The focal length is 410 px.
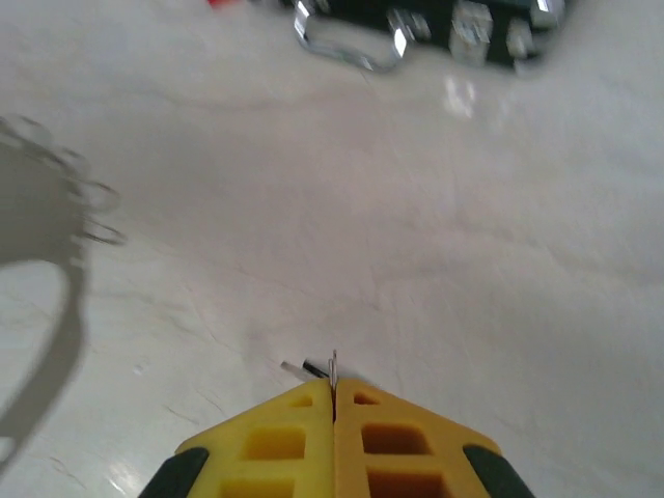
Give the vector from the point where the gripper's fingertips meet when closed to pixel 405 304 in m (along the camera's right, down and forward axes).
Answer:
(0.048, -0.001, 0.164)

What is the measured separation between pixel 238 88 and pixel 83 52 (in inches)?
7.64

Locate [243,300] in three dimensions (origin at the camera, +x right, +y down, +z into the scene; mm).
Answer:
(-57, 34, 276)

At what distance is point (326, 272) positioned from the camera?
0.275m

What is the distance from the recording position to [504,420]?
22.2cm

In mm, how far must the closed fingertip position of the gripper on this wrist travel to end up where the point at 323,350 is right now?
163

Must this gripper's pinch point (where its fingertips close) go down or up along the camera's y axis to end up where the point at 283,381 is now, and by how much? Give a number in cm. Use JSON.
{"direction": "down", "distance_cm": 4.5}

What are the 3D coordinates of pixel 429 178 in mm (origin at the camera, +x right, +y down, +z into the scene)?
(73, -51, 292)

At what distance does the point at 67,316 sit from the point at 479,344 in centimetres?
28.2

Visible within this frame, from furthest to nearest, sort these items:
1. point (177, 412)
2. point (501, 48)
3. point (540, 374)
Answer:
point (501, 48) → point (177, 412) → point (540, 374)

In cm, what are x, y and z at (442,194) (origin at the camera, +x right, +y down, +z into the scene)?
(8.1, -3.9, 28.5)

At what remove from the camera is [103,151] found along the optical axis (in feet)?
1.165

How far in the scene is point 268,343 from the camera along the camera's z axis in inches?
10.25

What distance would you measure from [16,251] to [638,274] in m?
0.445

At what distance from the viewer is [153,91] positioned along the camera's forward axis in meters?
0.377

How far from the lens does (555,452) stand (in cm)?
21.2

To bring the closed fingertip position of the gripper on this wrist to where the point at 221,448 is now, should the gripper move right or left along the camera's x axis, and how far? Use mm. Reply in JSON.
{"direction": "left", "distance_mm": 18}

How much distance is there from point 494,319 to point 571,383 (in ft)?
0.170

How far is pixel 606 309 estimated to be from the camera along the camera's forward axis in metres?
0.237

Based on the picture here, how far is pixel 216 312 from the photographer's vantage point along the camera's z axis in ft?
0.902

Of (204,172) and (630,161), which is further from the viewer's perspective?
(204,172)

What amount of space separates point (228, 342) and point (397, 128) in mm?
201

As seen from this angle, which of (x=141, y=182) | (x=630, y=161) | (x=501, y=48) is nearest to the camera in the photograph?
(x=630, y=161)

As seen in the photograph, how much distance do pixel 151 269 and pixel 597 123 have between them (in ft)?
1.109

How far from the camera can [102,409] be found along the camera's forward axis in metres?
0.259

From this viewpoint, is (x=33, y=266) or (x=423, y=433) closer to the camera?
(x=423, y=433)
